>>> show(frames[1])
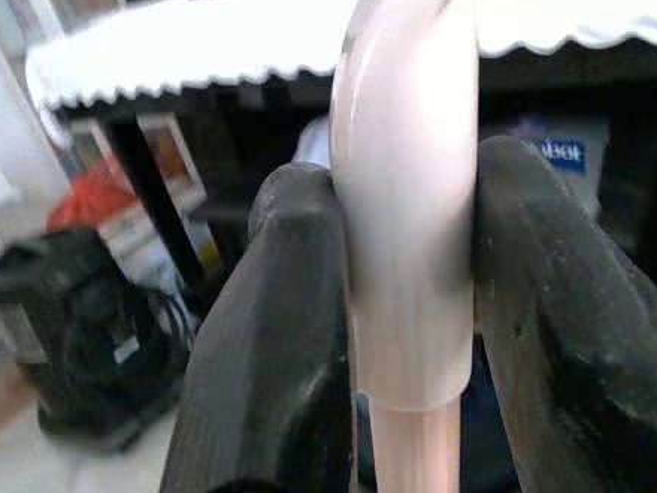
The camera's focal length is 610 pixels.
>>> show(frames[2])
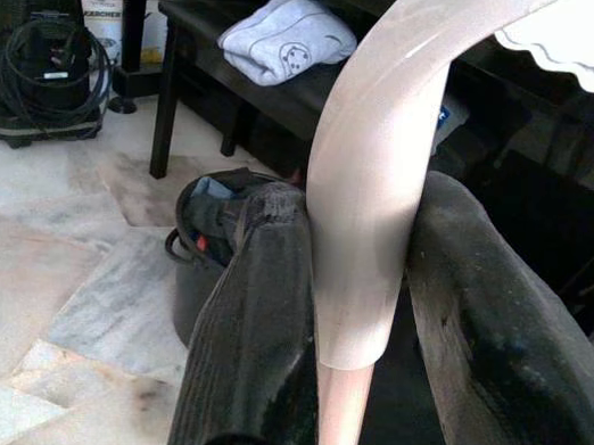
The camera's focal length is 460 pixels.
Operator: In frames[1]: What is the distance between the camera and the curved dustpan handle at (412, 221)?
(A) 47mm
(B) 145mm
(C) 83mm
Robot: C
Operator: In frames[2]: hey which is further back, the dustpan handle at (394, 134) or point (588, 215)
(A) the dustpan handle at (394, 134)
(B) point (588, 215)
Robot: B
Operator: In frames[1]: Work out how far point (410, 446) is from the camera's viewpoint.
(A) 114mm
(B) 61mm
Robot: A
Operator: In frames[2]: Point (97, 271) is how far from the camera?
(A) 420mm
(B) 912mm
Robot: B
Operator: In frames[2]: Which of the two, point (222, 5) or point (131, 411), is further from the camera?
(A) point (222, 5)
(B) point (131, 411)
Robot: A
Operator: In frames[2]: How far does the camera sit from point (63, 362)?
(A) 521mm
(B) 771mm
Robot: B
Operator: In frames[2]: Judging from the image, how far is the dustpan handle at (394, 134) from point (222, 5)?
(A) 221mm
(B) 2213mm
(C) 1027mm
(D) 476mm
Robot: C
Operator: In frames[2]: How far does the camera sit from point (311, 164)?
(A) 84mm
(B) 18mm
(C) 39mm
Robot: A
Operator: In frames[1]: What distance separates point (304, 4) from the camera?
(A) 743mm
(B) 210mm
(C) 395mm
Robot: A
